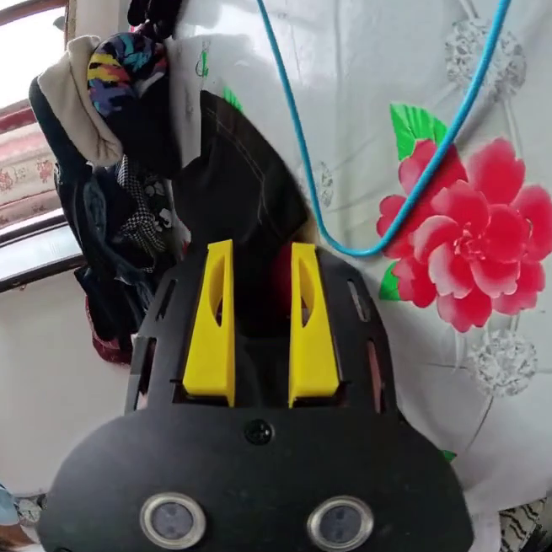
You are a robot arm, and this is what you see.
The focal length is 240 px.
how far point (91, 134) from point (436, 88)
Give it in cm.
52.2 cm

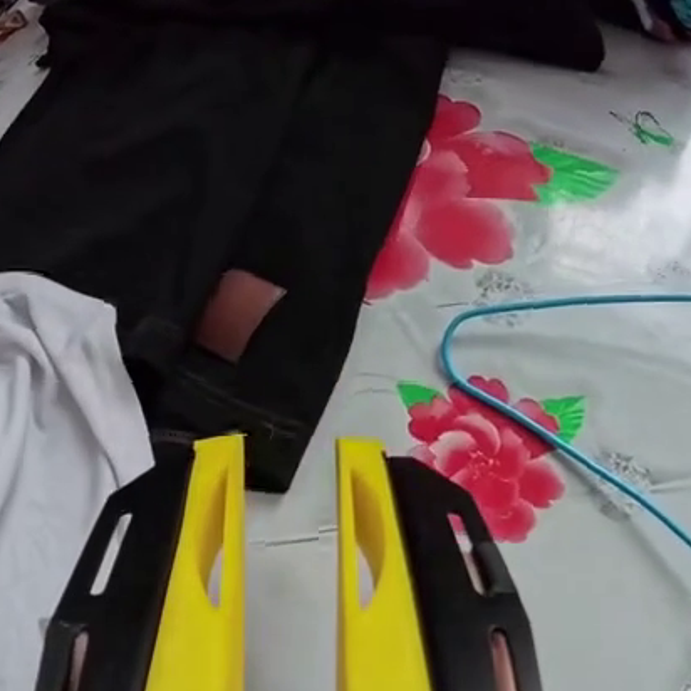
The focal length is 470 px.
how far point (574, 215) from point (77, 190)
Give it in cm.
36.3 cm

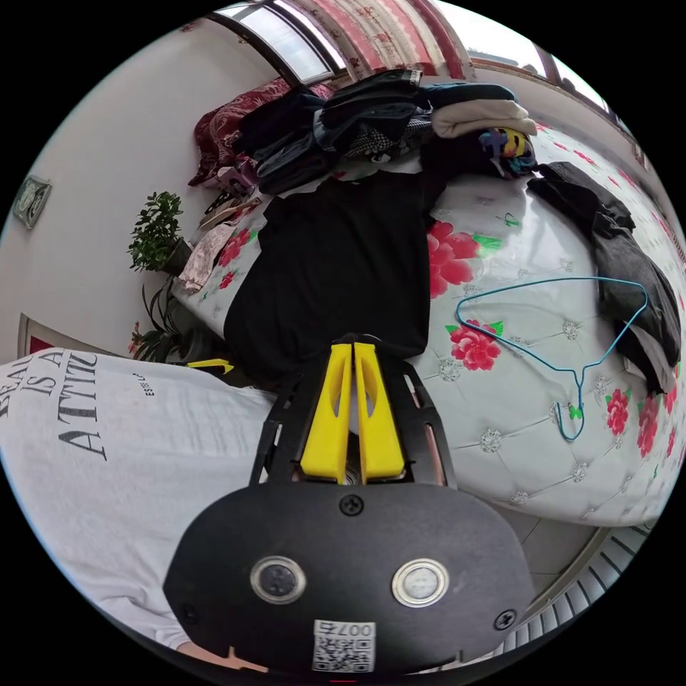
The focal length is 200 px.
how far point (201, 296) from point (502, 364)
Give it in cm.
95.3 cm

